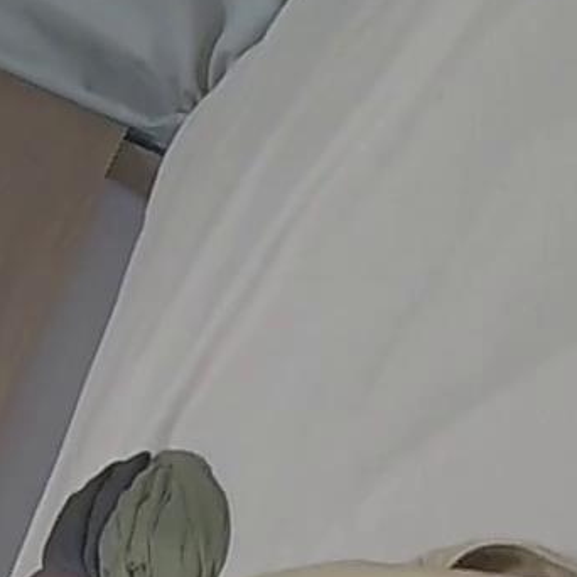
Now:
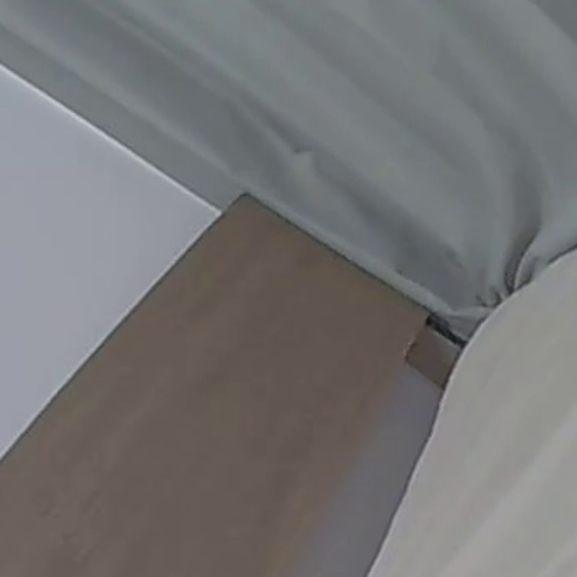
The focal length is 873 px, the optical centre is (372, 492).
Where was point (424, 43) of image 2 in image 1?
out of view
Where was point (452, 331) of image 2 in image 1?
[152, 141]
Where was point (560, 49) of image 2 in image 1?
out of view
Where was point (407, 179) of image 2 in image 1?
out of view
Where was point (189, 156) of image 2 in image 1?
out of view
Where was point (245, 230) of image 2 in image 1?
out of view
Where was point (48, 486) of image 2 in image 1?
out of view
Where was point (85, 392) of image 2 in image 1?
out of view
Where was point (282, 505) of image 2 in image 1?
out of view
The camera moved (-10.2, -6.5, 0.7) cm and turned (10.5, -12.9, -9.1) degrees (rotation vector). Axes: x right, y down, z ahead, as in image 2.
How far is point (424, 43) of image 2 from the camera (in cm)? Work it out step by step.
In image 1: out of view, so can't triangulate
Depth by eye ~ 117.1 cm
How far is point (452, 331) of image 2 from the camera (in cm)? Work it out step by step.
In image 1: (152, 141)
Lens distortion: too large to triangulate
Depth by eye ~ 151.1 cm
